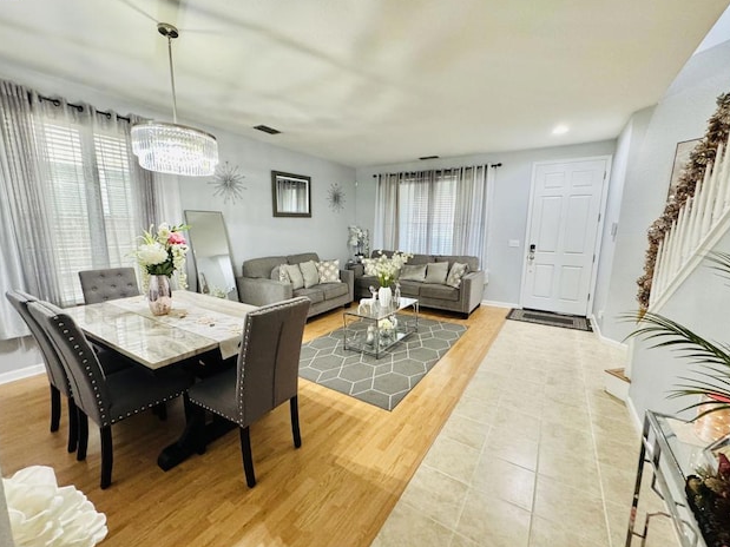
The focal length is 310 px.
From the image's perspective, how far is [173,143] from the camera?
6.60ft

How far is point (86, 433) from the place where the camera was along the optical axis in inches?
69.8

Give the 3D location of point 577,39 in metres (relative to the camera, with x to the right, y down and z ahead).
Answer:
(1.30, -1.44, 1.92)

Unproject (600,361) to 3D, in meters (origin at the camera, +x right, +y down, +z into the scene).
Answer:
(2.35, 0.87, 3.10)

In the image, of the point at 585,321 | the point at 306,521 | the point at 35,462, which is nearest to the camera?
the point at 306,521

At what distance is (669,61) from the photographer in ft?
7.07

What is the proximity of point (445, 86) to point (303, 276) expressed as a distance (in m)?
2.88

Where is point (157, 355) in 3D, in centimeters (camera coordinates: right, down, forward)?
(-101, 40, 152)

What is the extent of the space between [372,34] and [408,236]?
12.8 feet

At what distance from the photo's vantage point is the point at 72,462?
177cm

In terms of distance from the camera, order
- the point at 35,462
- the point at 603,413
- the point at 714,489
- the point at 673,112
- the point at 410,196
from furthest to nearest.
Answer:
1. the point at 410,196
2. the point at 673,112
3. the point at 603,413
4. the point at 35,462
5. the point at 714,489

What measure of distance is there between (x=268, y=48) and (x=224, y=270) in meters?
2.64

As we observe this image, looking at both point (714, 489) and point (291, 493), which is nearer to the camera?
point (714, 489)

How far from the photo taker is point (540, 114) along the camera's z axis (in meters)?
3.19

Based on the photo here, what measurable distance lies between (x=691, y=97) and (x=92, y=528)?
438 cm

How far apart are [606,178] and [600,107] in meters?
1.55

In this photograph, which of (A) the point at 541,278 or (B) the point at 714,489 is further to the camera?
(A) the point at 541,278

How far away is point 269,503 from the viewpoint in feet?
5.05

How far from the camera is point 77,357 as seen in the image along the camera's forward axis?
1.46 metres

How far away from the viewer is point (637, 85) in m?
2.52

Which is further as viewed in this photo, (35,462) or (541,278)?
(541,278)

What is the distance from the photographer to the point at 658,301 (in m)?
2.00

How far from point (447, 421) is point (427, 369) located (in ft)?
2.42
